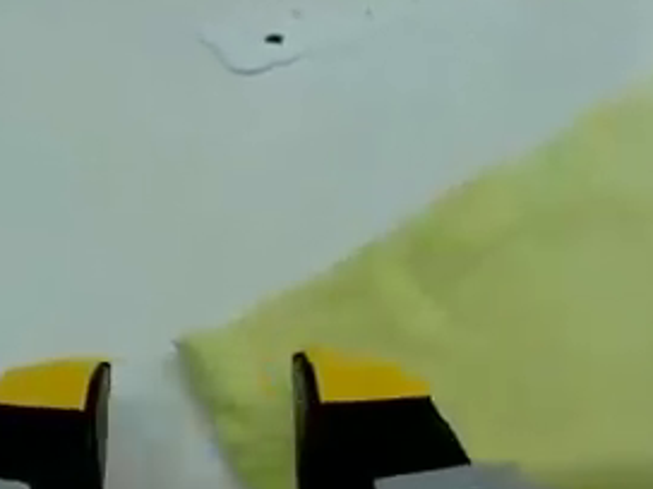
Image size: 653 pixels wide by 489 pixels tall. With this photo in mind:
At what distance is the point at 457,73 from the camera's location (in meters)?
0.26

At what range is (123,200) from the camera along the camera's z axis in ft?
0.60

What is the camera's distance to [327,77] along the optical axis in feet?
0.80

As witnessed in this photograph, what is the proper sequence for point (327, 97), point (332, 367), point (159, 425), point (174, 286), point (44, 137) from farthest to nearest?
point (327, 97) → point (44, 137) → point (174, 286) → point (159, 425) → point (332, 367)

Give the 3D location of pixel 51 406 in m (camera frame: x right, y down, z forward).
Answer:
(-0.048, 0.033, 0.082)

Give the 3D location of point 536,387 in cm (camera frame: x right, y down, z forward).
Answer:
(6.7, 4.6, 14.6)

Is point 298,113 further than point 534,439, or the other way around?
point 298,113

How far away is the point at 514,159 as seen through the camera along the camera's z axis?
0.697 ft

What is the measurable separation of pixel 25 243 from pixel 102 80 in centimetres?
10.7

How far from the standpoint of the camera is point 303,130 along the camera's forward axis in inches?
8.57

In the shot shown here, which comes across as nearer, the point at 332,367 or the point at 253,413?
the point at 332,367

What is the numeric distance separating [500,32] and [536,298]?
20.1cm

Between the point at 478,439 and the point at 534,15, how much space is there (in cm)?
29.7

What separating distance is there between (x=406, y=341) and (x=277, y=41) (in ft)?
0.61

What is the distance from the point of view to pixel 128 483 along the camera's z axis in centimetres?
12.1

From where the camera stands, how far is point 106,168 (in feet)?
0.63

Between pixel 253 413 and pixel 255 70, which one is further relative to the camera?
pixel 255 70

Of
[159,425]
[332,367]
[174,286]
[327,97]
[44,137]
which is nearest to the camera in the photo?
[332,367]

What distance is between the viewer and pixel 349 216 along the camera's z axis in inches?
7.46

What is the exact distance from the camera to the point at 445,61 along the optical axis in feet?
0.87

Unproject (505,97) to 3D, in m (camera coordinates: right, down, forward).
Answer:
(0.096, -0.071, 0.249)

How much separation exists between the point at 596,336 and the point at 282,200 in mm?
128

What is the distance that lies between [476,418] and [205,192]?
126 millimetres
